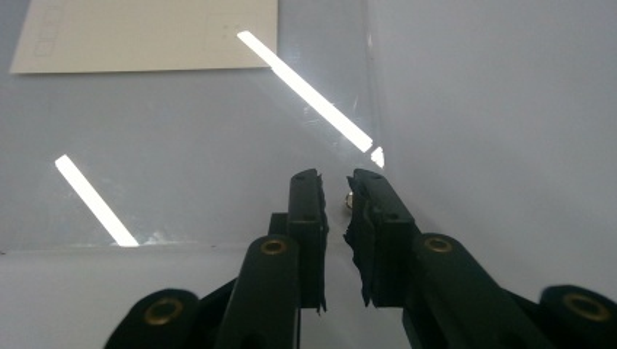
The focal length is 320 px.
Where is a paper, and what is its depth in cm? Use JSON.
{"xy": [146, 37], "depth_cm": 16.6}
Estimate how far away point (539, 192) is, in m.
0.141
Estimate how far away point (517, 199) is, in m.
0.140
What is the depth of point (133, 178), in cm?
14.3
